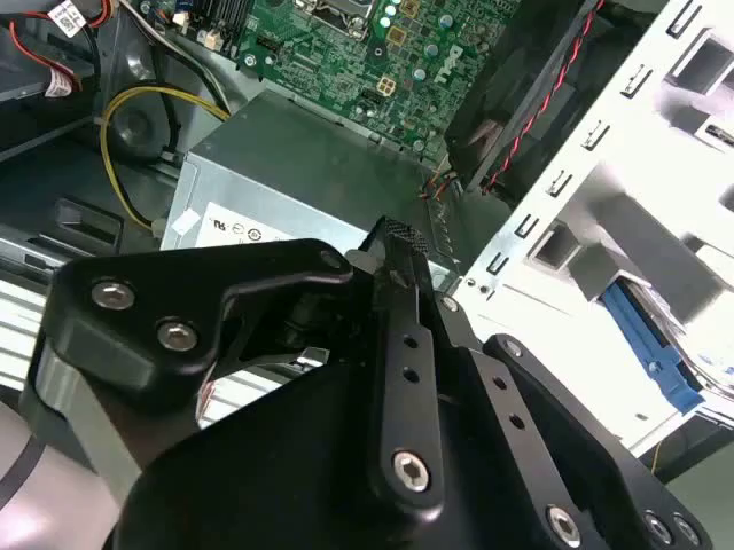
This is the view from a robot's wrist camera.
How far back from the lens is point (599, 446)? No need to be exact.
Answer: 10 centimetres
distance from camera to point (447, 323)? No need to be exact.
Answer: 12 centimetres
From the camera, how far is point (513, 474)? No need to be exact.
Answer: 7 centimetres
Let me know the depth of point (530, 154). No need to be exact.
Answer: 19 centimetres
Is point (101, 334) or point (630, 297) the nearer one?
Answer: point (101, 334)
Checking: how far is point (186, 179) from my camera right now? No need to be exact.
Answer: 21 centimetres
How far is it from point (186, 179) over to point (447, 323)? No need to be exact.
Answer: 15 centimetres
